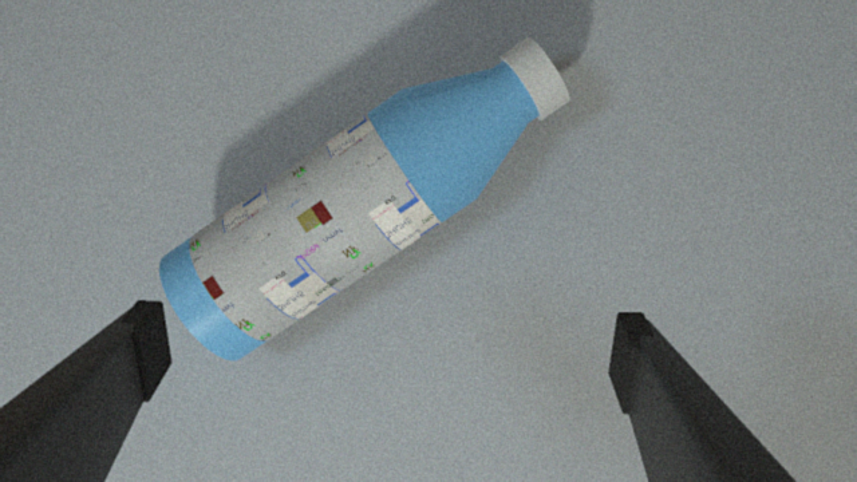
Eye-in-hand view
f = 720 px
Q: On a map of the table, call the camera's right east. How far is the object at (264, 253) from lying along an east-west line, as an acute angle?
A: Approximately 32°
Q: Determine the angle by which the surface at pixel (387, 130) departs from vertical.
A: Approximately 74°
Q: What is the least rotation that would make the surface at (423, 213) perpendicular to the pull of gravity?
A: Approximately 64°
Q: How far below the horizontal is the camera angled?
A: Approximately 75°
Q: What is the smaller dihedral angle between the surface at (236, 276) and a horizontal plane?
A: Approximately 14°
